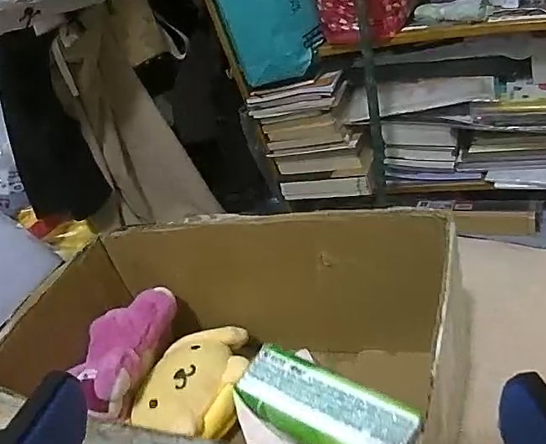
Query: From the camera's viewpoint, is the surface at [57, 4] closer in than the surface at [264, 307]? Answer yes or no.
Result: no
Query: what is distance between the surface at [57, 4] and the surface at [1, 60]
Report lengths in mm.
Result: 198 millimeters
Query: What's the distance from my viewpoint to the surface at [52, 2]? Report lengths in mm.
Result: 838 millimeters
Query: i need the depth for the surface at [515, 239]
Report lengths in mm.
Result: 996 millimeters
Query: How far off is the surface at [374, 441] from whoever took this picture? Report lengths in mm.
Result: 167 millimeters
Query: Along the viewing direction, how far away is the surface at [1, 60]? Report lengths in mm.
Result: 943 millimeters
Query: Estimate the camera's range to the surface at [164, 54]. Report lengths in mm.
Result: 1107 millimeters
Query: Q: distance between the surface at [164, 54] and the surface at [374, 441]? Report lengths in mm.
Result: 1081 millimeters
